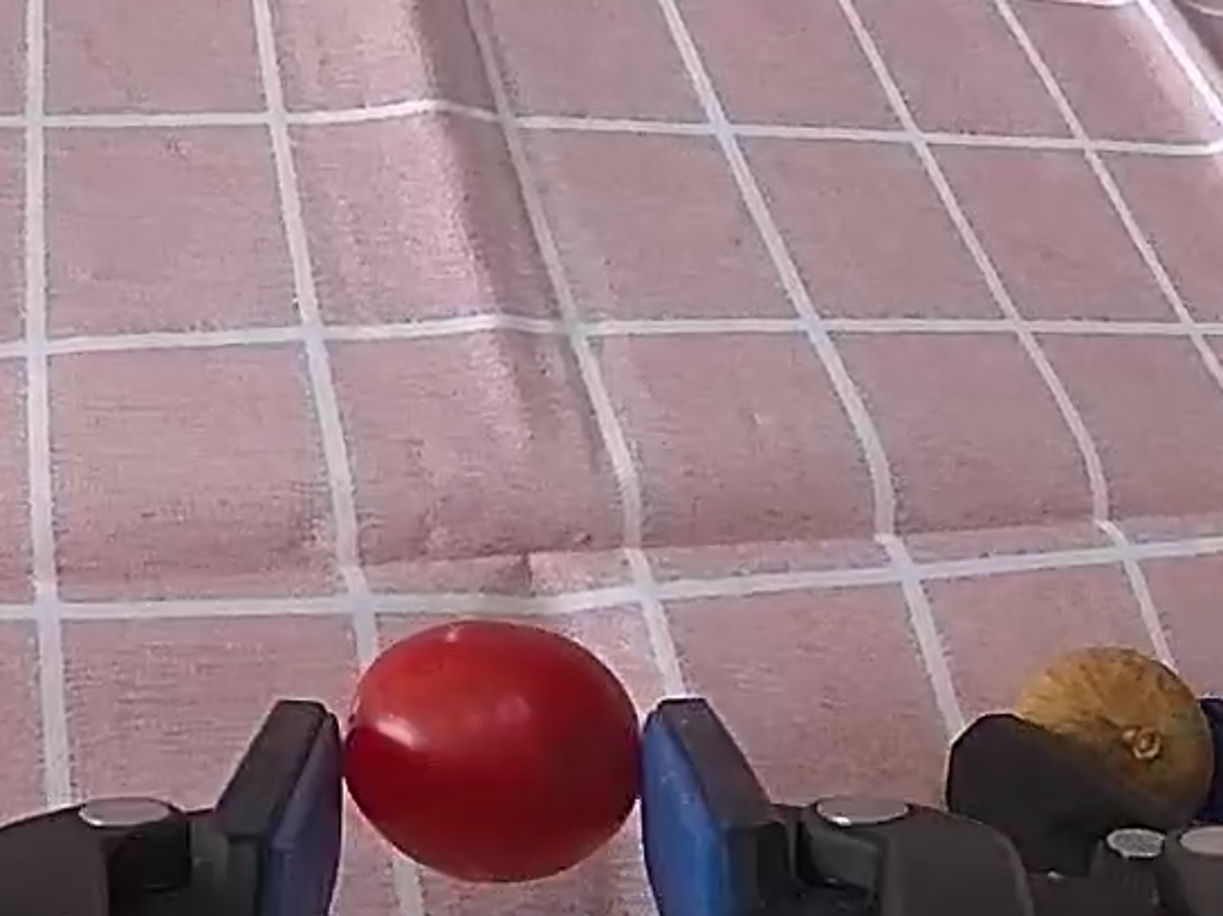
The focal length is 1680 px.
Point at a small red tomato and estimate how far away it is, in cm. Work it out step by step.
Location: (494, 746)
Endpoints: (492, 620), (492, 881)
Size in the image = 881 - 620 = 261 px
Actual size ≈ 2.4 cm
Depth = focal length · actual size / size in the image = 1680 · 2.4 / 261 = 15.4 cm
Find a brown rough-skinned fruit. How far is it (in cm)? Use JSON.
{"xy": [1118, 706], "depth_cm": 19.3}
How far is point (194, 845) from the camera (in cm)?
11.0
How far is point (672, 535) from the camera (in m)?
0.225
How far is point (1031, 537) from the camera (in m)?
0.239
